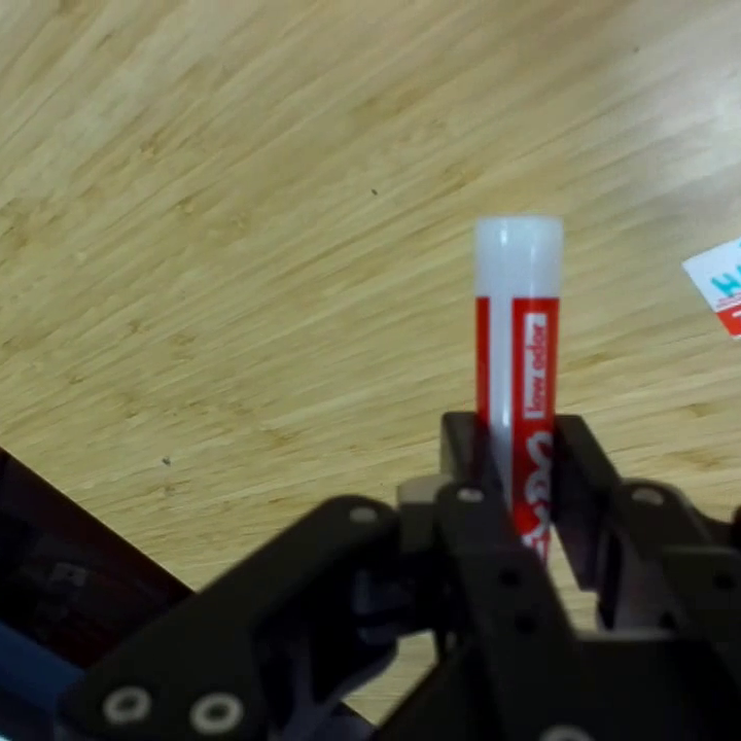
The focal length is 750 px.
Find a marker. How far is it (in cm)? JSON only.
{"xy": [518, 240], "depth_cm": 15.2}
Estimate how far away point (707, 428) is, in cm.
29.5
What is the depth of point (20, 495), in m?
1.073
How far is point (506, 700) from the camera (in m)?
0.074
